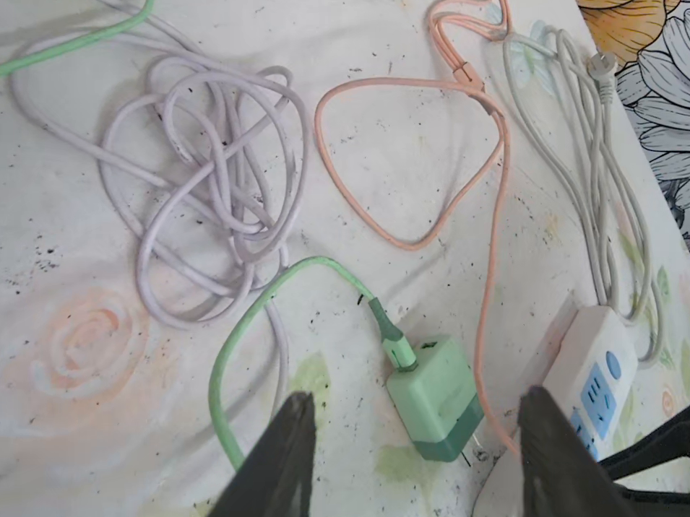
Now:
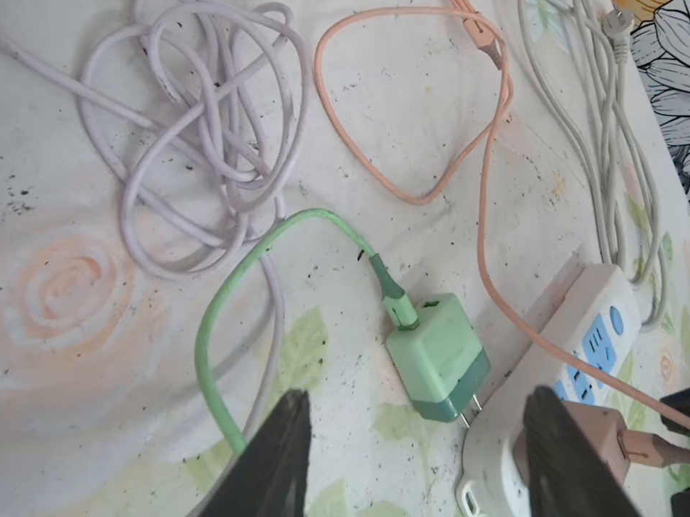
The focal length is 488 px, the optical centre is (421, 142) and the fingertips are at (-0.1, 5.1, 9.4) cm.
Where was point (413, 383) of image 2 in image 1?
[413, 424]
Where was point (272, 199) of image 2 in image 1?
[277, 249]
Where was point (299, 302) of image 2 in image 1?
[302, 347]
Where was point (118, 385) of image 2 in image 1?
[134, 431]
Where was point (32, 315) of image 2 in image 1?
[56, 366]
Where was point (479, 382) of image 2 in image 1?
[478, 420]
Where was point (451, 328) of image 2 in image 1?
[448, 368]
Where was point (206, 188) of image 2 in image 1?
[215, 240]
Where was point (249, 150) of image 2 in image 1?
[254, 203]
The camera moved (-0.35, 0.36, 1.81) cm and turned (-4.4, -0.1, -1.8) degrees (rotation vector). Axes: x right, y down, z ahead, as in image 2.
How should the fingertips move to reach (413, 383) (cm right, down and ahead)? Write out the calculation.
Match in image 1: (413, 424)
Lens distortion: small
Without the rotation = (413, 424) rotated by (4.4, 0.1, 1.8) degrees = (406, 376)
Disparity in x = 406 − 413 = -7 px, too small to triangulate
Estimated depth ≈ 24.3 cm
Right of the camera ≈ -0.4 cm
Down from the camera ≈ 11.3 cm
From the fingertips = (right, down, depth) − fingertips = (-0.4, 11.3, 24.3) − (-0.1, 5.1, 9.4) = (-0.3, 6.2, 14.9) cm
Between the fingers? no
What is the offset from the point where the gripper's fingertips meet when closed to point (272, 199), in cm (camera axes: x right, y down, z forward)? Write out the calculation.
Match in image 1: (277, 249)
Lens distortion: small
Without the rotation = (277, 249) rotated by (4.4, 0.1, 1.8) degrees = (277, 206)
Disparity in y = 206 − 199 = 7 px, too small to triangulate
Estimated depth ≈ 22.0 cm
Right of the camera ≈ -6.7 cm
Down from the camera ≈ 2.4 cm
From the fingertips = (right, down, depth) − fingertips = (-6.7, 2.4, 22.0) − (-0.1, 5.1, 9.4) = (-6.6, -2.7, 12.6) cm
Between the fingers? no
